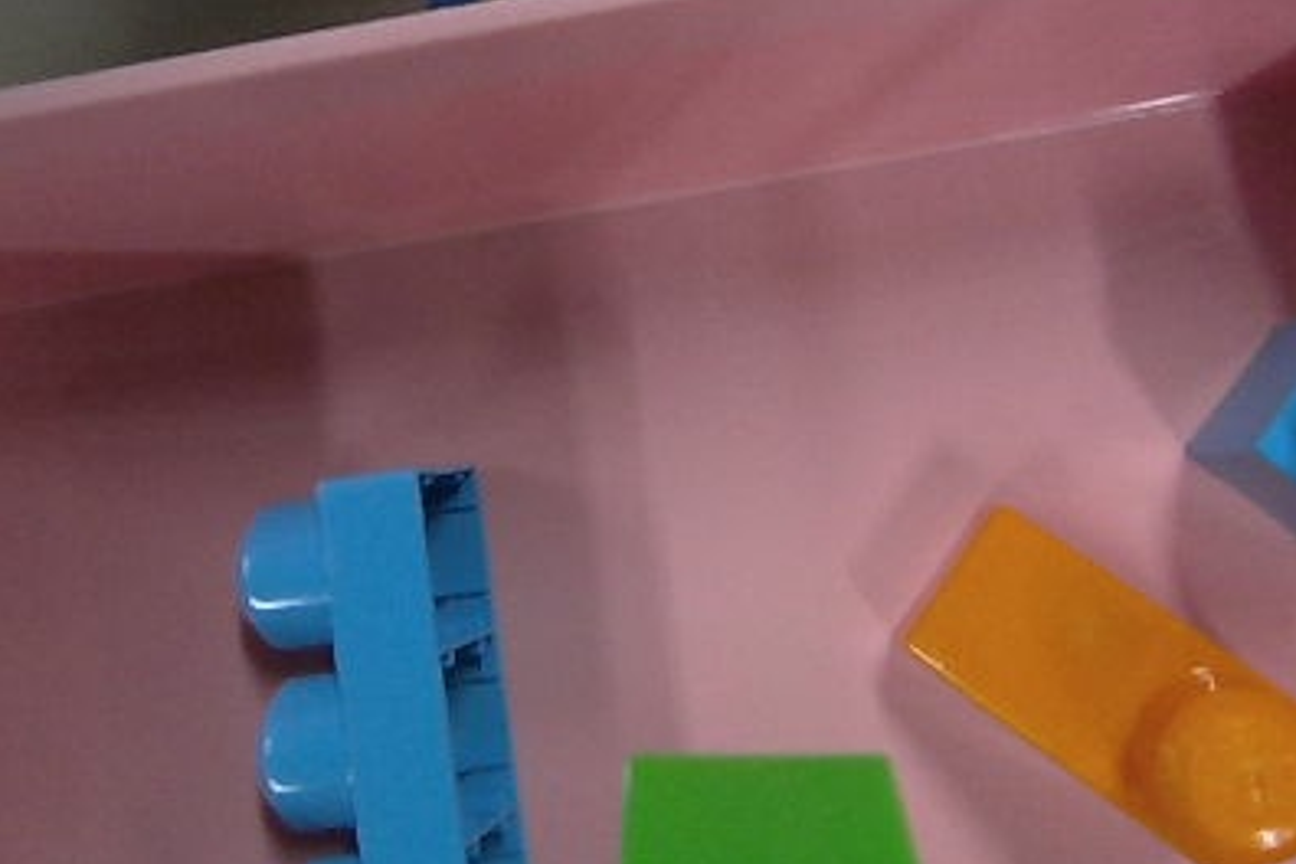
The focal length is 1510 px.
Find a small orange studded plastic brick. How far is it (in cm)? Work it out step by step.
Location: (1055, 646)
Opposite edges: (1080, 776), (1187, 627)
Span in pixels = √((1187 − 1080)² + (776 − 627)²) = 183 px
Physical span ≈ 3.0 cm
Distance = focal length × physical span / span in pixels = 1510 × 3.0 / 183 = 24.8 cm
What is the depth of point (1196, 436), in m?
0.286
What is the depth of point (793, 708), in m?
0.285
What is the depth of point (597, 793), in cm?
28.7
